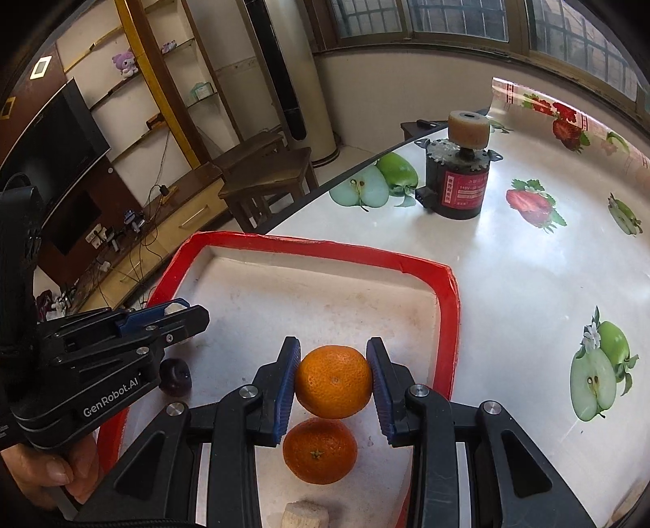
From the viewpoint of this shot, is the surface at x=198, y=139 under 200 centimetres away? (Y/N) Y
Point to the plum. x=175, y=377
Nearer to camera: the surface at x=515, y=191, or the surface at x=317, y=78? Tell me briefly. That's the surface at x=515, y=191.
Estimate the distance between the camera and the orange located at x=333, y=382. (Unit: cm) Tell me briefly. That's 9.6 centimetres.
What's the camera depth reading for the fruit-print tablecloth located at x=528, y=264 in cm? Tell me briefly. 15.7 centimetres or so.
